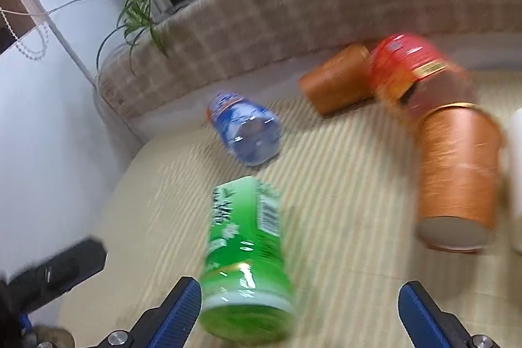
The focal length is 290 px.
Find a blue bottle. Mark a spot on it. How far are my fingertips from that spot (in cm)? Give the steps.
Where the fingertips would meet: at (299, 279), depth: about 12.9 cm
Blue bottle: at (249, 129), depth: about 29.4 cm
Forward = object depth - fingertip depth = 29.4 - 12.9 = 16.5 cm
Right of the fingertips: about -5.2 cm
Down from the fingertips: about -11.2 cm
Distance = sqrt(forward^2 + right^2 + down^2) = sqrt(16.5^2 + (-5.2)^2 + (-11.2)^2) = 20.6 cm
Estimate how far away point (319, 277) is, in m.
0.216
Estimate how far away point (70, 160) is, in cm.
44.1
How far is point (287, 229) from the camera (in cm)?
25.9
